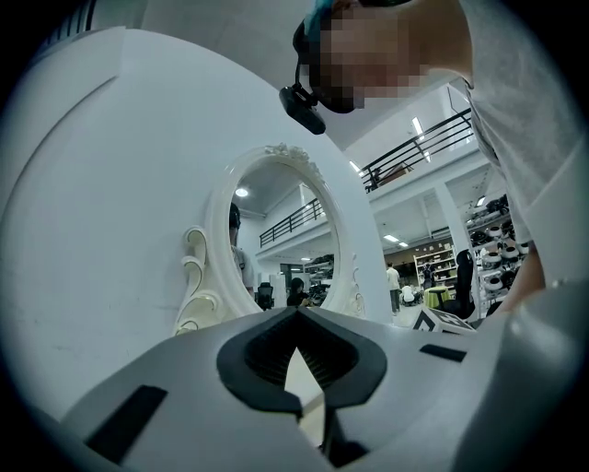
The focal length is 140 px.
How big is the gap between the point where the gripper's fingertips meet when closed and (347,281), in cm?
44.8

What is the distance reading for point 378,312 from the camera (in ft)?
2.25

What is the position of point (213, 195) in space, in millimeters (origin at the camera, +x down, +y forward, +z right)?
(-105, 314, -203)

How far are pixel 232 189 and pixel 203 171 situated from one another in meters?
0.10

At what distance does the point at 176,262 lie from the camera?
234 millimetres

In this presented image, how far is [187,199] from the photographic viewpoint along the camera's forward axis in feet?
0.94

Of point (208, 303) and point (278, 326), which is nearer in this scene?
point (278, 326)

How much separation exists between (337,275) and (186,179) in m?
0.59

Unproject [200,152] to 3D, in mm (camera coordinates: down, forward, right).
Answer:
(-259, 337, -284)

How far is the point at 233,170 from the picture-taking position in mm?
354

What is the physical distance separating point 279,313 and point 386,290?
1.06m

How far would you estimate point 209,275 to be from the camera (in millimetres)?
241

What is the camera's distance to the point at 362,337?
5.6 centimetres

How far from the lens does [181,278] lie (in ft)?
0.75

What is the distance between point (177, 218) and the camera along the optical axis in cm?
26.3

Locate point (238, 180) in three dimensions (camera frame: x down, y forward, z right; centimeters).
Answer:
(-16.3, 36.4, -15.6)

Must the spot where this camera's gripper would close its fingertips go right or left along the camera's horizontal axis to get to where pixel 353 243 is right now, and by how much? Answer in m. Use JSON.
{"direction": "right", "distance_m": 0.294}

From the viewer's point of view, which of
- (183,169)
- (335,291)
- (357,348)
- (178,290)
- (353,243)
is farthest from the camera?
(353,243)

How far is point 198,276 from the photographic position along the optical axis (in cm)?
22.9

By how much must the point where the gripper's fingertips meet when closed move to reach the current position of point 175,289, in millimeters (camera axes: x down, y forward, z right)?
(48, 107, -242)

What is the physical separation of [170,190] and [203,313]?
297mm

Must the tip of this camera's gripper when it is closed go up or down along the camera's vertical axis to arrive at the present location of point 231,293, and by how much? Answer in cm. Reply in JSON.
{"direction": "down", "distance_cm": 5.8}

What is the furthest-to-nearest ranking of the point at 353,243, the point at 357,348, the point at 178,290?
the point at 353,243 → the point at 178,290 → the point at 357,348

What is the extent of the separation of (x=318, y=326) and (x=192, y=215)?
34.5 centimetres

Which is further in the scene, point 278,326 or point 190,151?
point 190,151

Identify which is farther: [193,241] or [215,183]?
[215,183]

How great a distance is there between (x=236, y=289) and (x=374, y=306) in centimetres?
74.3
